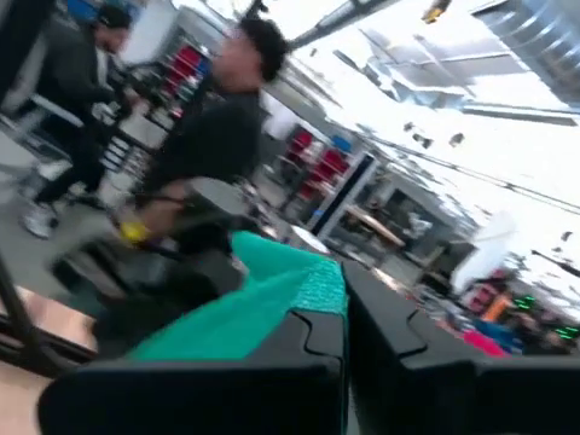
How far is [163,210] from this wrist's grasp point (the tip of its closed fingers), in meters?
0.294

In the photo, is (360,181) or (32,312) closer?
(32,312)

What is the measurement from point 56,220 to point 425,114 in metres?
4.298

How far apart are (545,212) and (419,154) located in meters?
1.611

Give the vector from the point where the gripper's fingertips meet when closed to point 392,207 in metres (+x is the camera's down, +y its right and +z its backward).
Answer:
(-0.159, 1.381, -5.173)

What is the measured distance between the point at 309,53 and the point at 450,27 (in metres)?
1.922

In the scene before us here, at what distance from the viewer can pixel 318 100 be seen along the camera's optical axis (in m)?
5.262

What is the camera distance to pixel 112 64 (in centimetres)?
240.1

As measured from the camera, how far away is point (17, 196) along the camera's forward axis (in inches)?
104.07

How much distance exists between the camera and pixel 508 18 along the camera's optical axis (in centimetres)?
253.8

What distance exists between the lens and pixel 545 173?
4446mm

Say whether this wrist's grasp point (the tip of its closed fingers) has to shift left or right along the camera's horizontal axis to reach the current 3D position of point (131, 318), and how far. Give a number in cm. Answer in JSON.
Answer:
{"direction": "left", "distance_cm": 14.1}

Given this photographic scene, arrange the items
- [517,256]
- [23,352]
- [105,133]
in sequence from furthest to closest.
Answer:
[517,256] → [105,133] → [23,352]

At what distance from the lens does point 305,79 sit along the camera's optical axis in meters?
5.215

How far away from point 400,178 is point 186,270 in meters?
5.148

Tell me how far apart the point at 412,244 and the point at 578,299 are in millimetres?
1878

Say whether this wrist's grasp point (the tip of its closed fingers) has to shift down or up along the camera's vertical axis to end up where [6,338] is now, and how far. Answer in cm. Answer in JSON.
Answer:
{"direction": "down", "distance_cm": 18.2}

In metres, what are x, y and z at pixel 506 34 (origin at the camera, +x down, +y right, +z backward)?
(-1.277, 1.515, -2.658)

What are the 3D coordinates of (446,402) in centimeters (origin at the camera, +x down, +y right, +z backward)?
(2.1, 1.8, -4.4)

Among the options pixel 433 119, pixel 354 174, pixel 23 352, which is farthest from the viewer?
pixel 433 119

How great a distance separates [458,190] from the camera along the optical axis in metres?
4.998

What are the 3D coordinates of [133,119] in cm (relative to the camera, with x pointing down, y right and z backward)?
(-58.5, -92.6, -232.5)

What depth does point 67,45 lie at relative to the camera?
2287mm

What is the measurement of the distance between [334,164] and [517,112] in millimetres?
2088

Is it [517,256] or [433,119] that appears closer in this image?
[517,256]

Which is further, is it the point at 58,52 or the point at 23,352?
the point at 58,52

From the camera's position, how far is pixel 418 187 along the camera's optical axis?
5.167 metres
